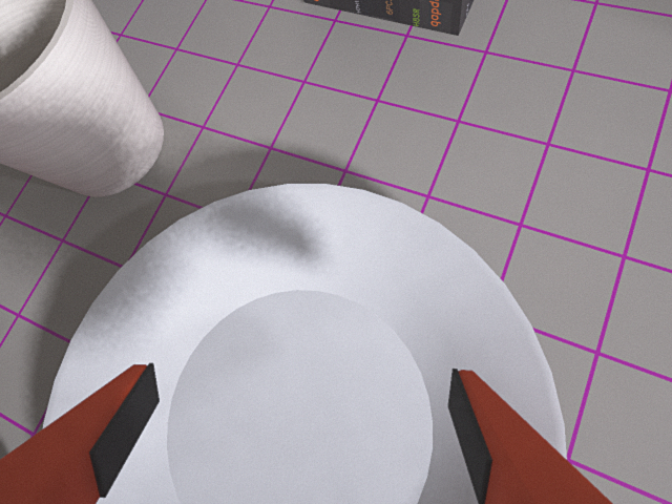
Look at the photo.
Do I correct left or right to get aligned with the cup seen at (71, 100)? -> Left
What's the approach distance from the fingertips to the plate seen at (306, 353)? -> 0.051m
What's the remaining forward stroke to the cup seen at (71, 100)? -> 0.070m
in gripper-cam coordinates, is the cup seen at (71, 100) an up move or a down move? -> Up
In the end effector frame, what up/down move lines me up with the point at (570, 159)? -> Up by 0.047m
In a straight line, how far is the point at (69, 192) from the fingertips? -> 0.180m
